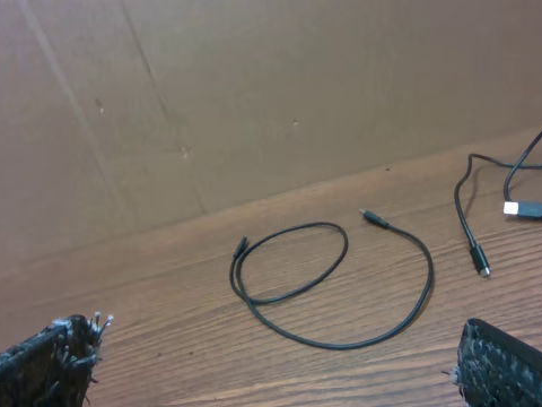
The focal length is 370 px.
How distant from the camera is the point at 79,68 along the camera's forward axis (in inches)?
22.30

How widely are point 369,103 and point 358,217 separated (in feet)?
0.66

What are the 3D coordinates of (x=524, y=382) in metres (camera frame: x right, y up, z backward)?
(0.050, -0.035, -0.070)

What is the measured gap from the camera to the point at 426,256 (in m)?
0.38

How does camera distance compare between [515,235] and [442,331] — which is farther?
[515,235]

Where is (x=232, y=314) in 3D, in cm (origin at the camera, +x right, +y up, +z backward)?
(-4.1, -11.9, -39.4)

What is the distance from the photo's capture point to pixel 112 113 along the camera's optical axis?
1.949ft

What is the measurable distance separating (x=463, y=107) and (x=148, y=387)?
575 mm

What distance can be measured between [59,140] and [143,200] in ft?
0.54

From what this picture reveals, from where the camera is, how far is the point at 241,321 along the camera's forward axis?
38.0 cm

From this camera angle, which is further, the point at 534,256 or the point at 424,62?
the point at 424,62

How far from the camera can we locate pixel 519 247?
0.35 metres

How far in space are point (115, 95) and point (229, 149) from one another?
7.73 inches

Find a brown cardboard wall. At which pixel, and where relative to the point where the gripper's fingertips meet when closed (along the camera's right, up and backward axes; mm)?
[263, 102], offset (-14, 194, -484)

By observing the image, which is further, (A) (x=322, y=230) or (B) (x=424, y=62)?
(B) (x=424, y=62)

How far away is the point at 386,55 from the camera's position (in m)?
0.54

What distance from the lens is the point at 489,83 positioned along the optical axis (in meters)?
0.55

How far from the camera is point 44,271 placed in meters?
0.65
